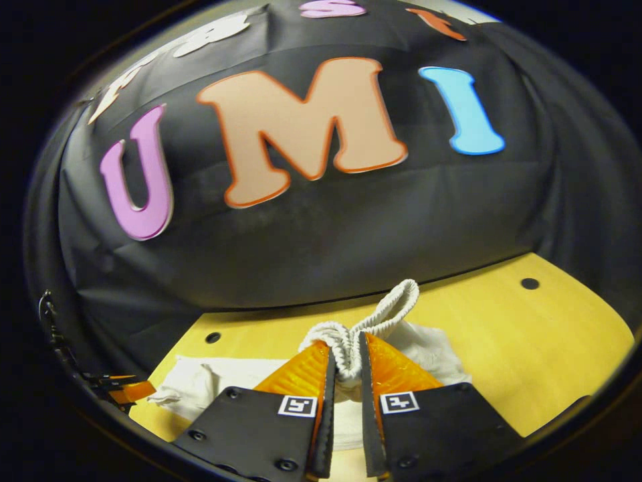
Prompt: Range to the spot at pixel (313, 136), in inches? Round it.
Response: I'd estimate 15 in.

Prompt: how far away is the spot at pixel (377, 110) from the camera in this shot
Answer in inches. Round it.
Response: Approximately 14 in.

Prompt: Looking at this photo, what's the depth of the spot at pixel (353, 244), in inches? Round it.
Response: 20 in or so.

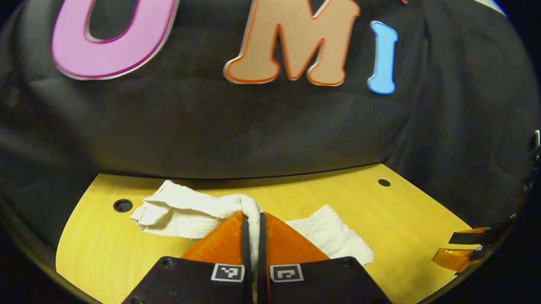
Prompt: Range to the spot at pixel (167, 46), in inches? Round it.
Response: I'd estimate 9 in.

Prompt: how far away is the spot at pixel (307, 5) from the camera in this shot
Answer in inches. Round it.
Response: Approximately 10 in.

Prompt: Looking at this photo, what's the depth of the spot at pixel (210, 70), in inches? Round it.
Response: 11 in or so.

